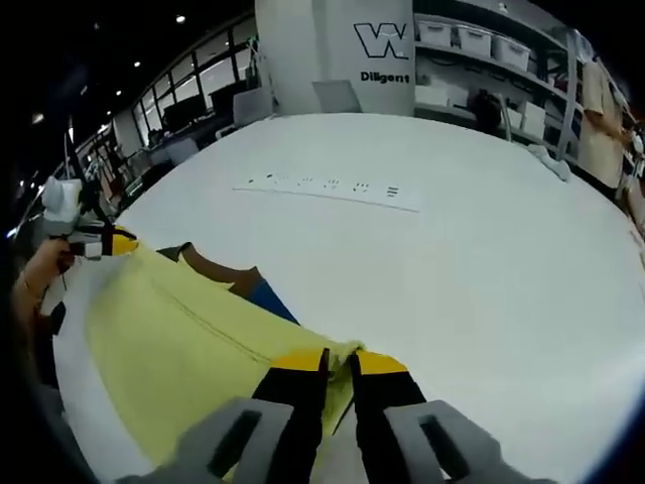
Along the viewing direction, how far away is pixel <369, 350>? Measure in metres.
0.135 m
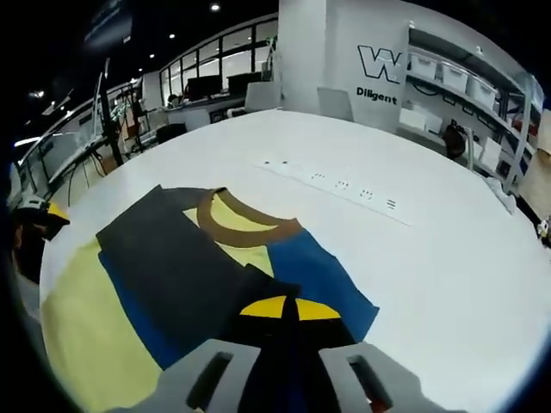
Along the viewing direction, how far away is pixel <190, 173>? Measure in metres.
0.315 m
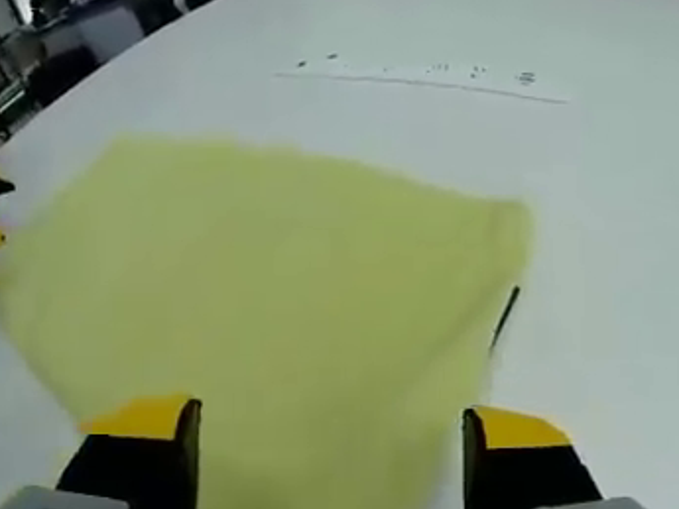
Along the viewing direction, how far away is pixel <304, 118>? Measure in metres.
0.329 m
